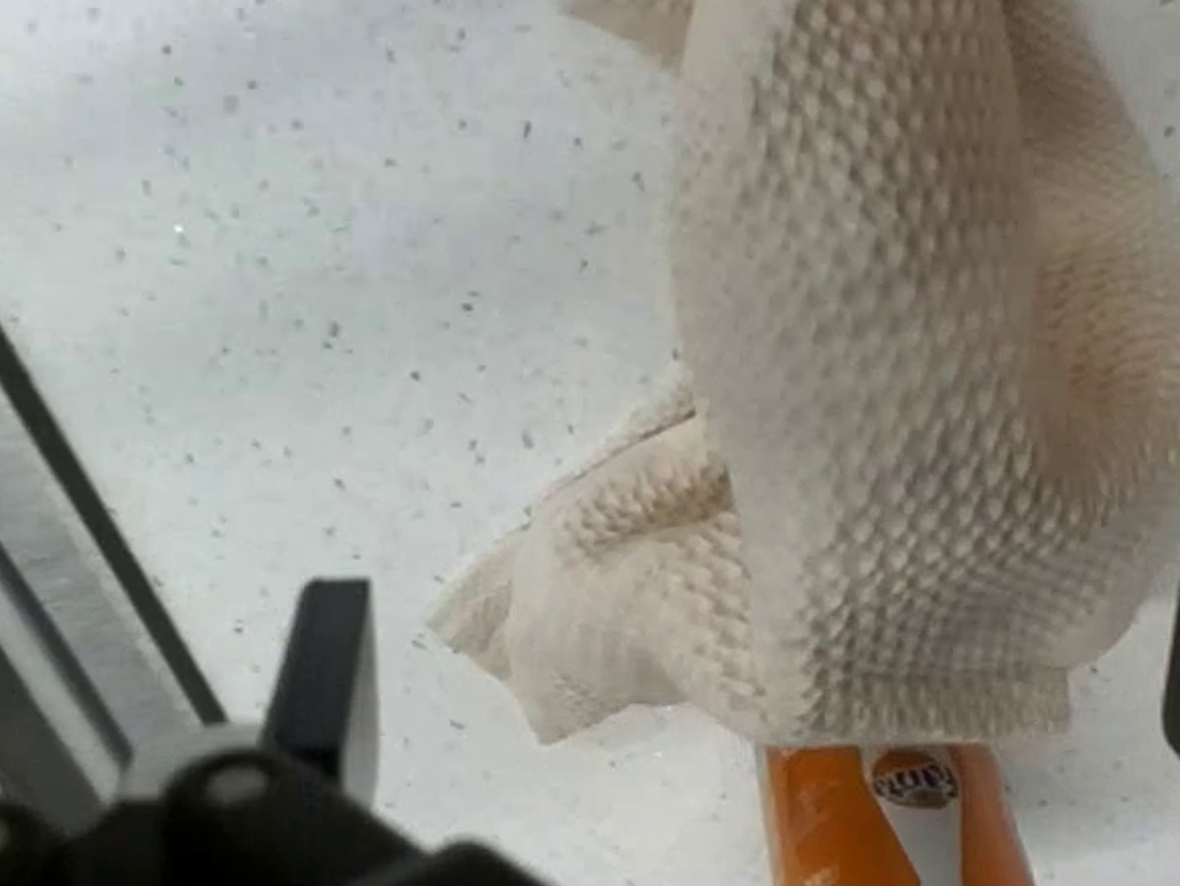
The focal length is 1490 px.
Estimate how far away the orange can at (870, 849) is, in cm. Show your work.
Real size ≈ 5.6 cm
Edge pixels: (773, 852), (1020, 845)
Size in pixels = √((1020 - 773)² + (852 - 845)²) = 247 px
Depth = focal length · real size / size in pixels = 1490 · 5.6 / 247 = 33.8 cm
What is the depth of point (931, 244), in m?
0.241
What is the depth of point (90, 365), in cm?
34.9
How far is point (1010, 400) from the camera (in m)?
0.252
